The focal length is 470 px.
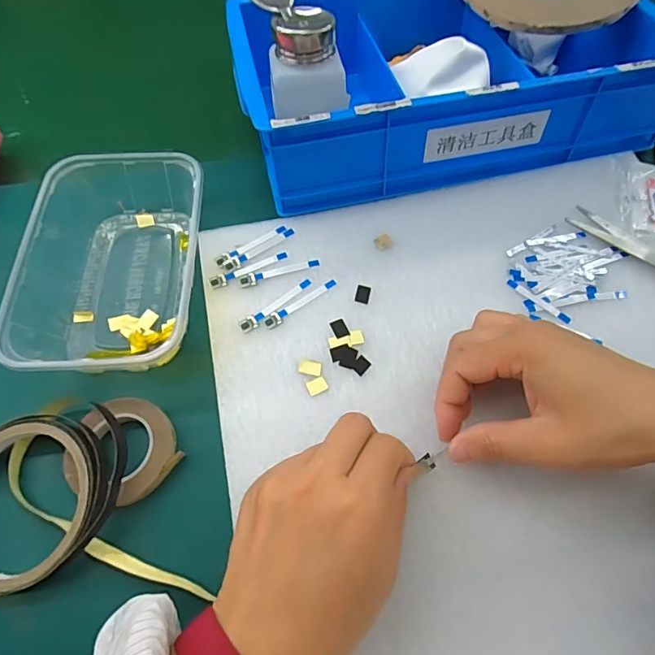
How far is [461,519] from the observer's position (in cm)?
27.2

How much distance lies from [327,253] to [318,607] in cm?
23.4

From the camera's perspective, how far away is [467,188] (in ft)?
1.274

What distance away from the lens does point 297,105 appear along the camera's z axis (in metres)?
0.311

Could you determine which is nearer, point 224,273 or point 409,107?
point 409,107

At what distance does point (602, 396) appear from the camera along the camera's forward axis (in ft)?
0.754

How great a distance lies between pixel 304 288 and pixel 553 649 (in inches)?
10.06

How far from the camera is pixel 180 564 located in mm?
276

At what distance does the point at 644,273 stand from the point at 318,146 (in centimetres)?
25.8

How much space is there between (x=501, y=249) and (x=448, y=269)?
0.148ft

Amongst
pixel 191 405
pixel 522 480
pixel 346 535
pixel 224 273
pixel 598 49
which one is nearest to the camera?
pixel 346 535

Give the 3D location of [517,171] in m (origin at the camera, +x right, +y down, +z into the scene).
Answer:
(0.163, -0.135, 0.394)

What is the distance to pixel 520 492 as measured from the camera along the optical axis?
27.9cm

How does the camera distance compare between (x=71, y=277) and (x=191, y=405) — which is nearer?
(x=191, y=405)

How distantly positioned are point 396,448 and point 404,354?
8.6 centimetres

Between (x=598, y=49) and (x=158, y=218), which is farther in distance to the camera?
(x=598, y=49)

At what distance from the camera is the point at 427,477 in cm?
28.1

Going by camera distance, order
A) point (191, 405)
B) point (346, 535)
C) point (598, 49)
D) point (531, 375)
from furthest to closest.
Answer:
point (598, 49) > point (191, 405) > point (531, 375) > point (346, 535)

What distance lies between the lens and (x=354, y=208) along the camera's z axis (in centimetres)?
38.3

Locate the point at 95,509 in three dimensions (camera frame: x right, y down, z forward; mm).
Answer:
(-129, 101, 277)

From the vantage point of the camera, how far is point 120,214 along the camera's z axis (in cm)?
39.6

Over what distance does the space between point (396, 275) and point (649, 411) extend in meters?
0.181

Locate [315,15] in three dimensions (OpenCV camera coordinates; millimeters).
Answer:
(-8, -202, 297)
